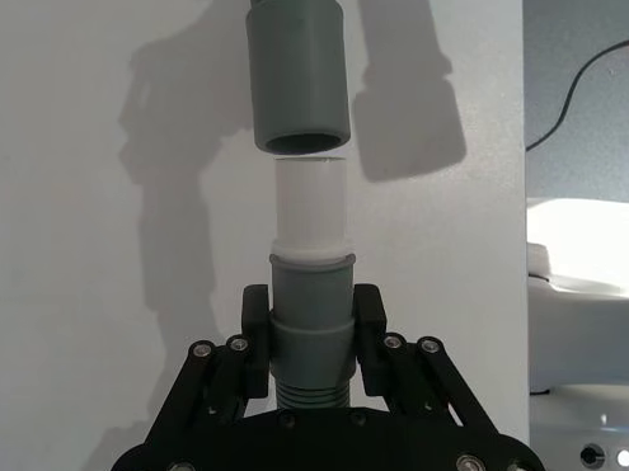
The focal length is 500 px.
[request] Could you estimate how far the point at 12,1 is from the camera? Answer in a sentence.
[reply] The point at 12,1 has a depth from the camera of 0.240 m.
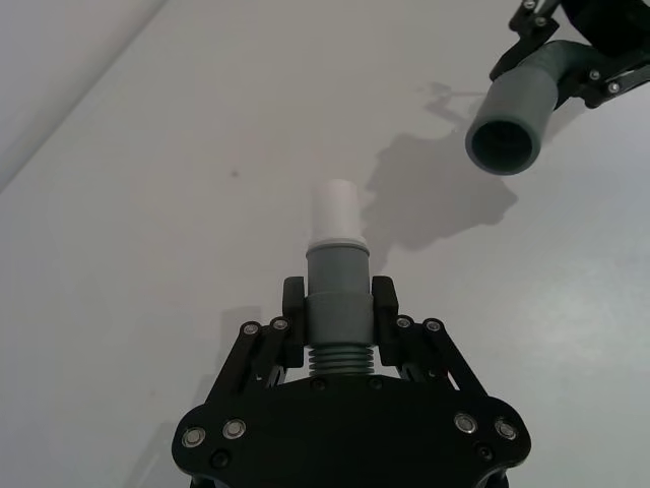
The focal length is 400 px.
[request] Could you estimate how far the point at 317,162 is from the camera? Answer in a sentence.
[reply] The point at 317,162 has a depth from the camera of 0.304 m.
